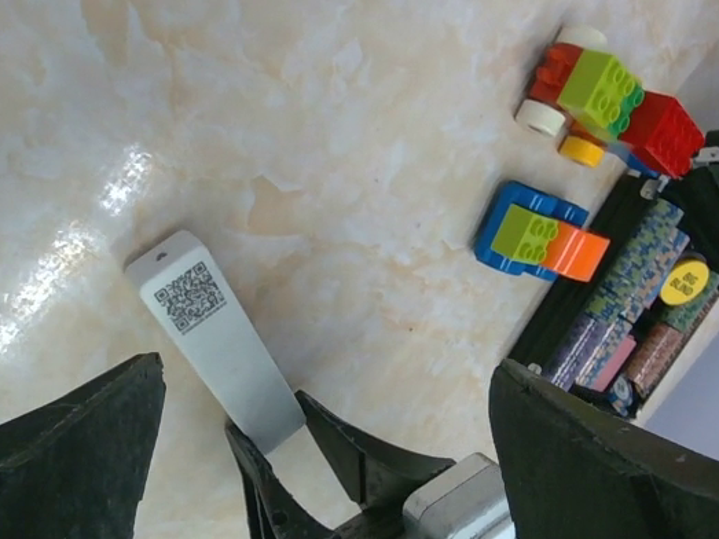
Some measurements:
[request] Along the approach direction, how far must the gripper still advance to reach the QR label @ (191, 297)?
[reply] It's 0.089 m.
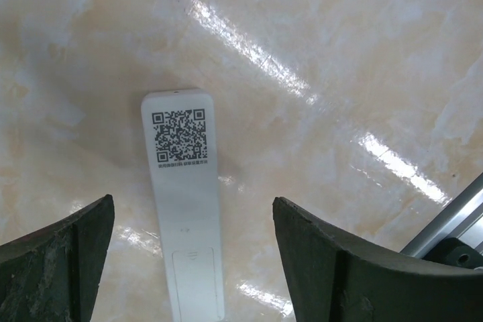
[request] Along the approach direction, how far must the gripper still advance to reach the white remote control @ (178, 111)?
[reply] It's 0.030 m.
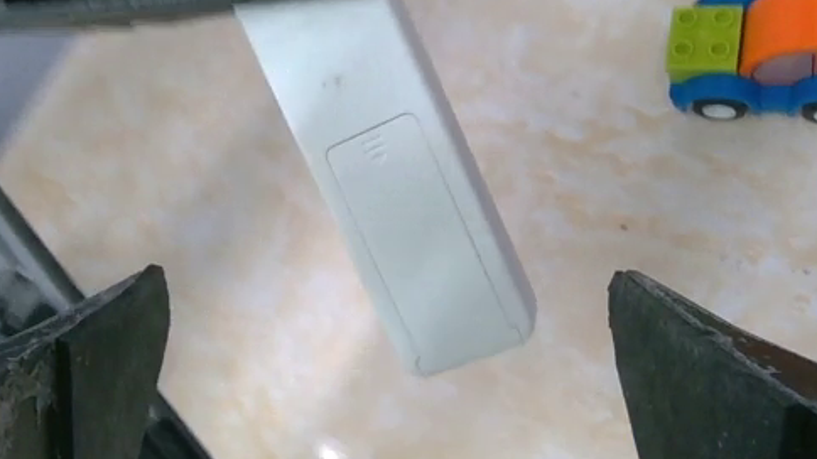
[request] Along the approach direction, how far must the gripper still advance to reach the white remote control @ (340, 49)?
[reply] It's 0.051 m.
